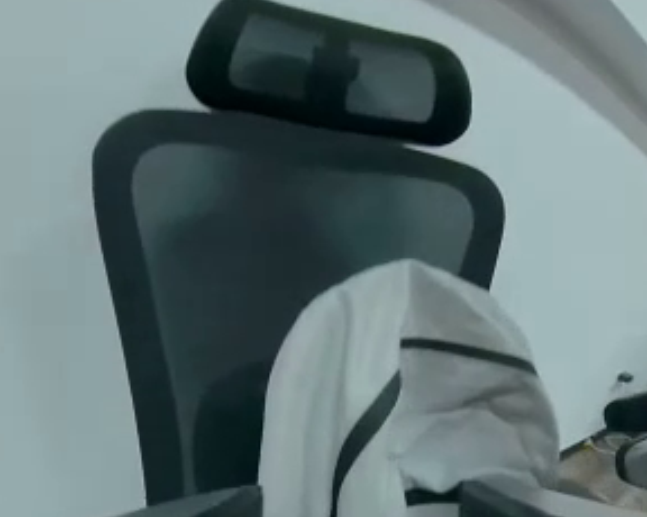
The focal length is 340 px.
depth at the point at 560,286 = 77.8 centimeters.
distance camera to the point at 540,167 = 68.0 centimeters.
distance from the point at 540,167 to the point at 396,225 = 49.3 centimeters.
